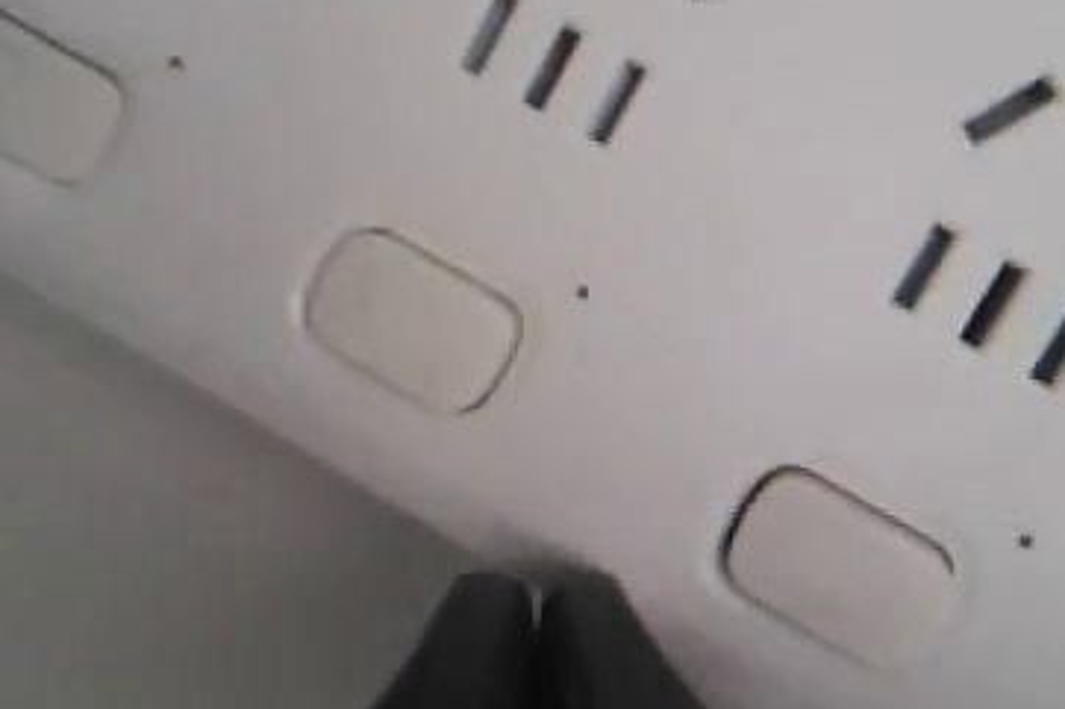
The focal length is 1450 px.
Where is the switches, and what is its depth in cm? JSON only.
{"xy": [416, 319], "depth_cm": 12.7}
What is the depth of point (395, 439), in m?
0.13
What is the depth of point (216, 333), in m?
0.13
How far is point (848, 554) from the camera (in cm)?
12.1
